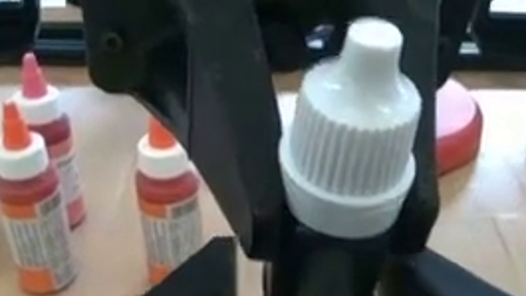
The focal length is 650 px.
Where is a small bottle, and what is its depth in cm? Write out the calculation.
Pixel: (28, 185)
Edges: (0, 204), (60, 190)
Apparent size = √((60 - 0)² + (204 - 190)²) = 62 px
Physical size ≈ 3.2 cm
Distance = focal length × physical size / apparent size = 650 × 3.2 / 62 = 33.5 cm
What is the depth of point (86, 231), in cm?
43.1
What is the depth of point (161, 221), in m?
0.347
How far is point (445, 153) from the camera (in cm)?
47.2
